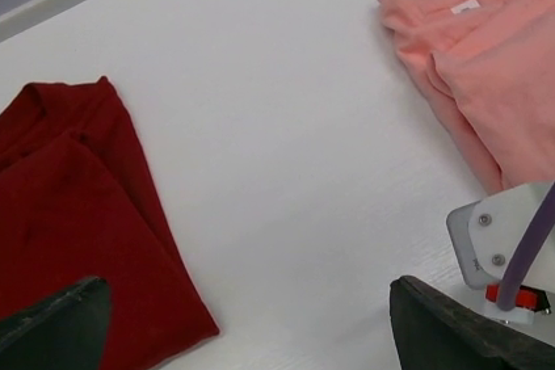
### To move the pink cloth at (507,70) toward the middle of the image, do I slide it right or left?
Left.

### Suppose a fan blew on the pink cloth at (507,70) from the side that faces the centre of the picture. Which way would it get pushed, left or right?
Right.

